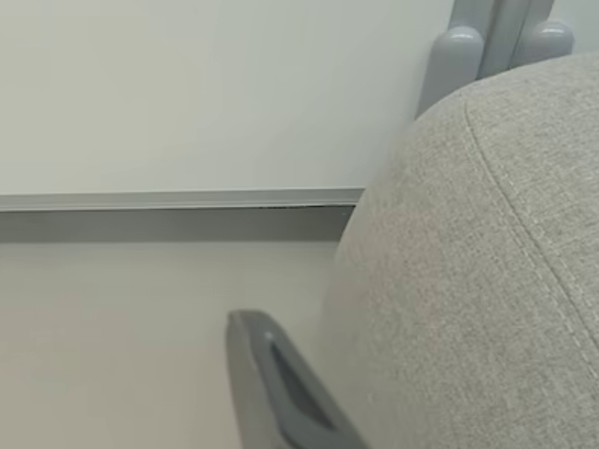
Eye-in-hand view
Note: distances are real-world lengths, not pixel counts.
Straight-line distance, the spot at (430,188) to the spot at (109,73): 36 centimeters.
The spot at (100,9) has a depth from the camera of 61 centimeters.
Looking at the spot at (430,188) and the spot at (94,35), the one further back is the spot at (94,35).
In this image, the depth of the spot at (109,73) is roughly 64 centimeters.
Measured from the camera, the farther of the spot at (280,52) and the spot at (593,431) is the spot at (280,52).
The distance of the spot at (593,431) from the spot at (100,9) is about 49 centimeters.
